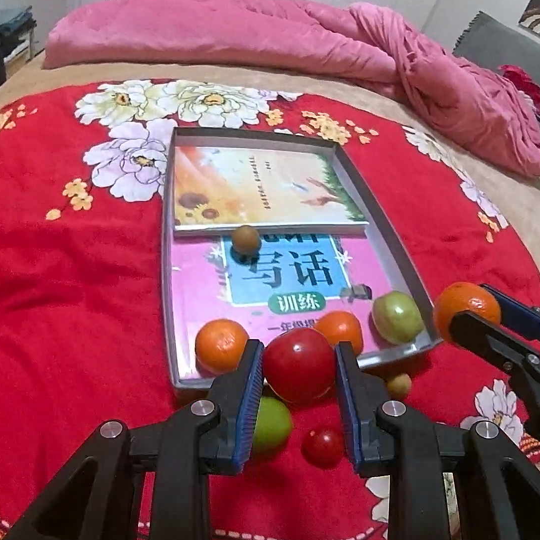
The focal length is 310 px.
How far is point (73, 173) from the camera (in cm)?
25.3
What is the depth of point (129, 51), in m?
0.459
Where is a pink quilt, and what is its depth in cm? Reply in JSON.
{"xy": [364, 44], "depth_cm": 66.5}
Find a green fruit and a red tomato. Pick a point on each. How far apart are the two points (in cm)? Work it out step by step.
Green fruit: pixel (395, 312), depth ≈ 24.1 cm
Red tomato: pixel (301, 359), depth ≈ 10.6 cm
Gap across the image ≈ 7.6 cm
Depth gap = 24.1 - 10.6 = 13.5 cm
Total distance = √(gap across the image² + depth gap²) = √(7.6² + 13.5²) = 15.5 cm
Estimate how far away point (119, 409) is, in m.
0.164
